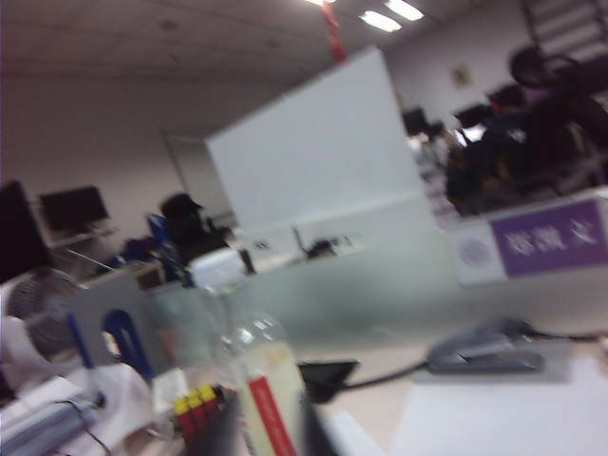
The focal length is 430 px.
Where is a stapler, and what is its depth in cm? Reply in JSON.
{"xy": [497, 347], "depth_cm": 51.7}
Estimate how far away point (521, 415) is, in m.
0.440
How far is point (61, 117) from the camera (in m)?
4.518
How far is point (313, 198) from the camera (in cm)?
88.4
